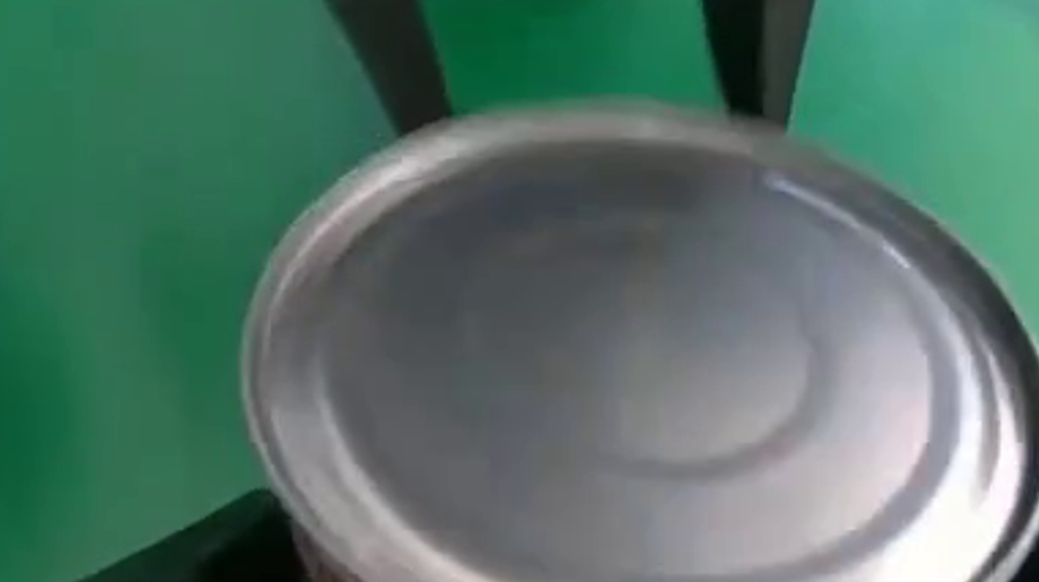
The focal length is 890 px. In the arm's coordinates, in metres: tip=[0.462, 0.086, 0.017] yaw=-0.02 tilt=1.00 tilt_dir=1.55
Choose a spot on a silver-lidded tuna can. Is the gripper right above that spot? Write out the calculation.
Silver-lidded tuna can: at (649, 433)
Spot straight below the gripper: (625, 519)
Error right in the picture: about 0.000 m
Error up in the picture: about -0.004 m
Picture right, in the arm's axes = (cos(yaw), sin(yaw)) = (cos(-0.02), sin(-0.02)) = (1.000, -0.020)
Picture up, in the arm's axes = (-sin(yaw), cos(yaw)) = (0.020, 1.000)
Move = error right * picture right + error up * picture up = 0.000 * (1.000, -0.020) + (-0.004) * (0.020, 1.000) = (0.000, -0.004) m
Target = tip + move = (0.462, 0.086) + (0.000, -0.004) = (0.462, 0.082) m
Distance to move = sqrt(0.000^2 + (-0.004)^2) = 0.004 m
Lined up (within 0.02 m)? 0.004 < 0.02, so yes
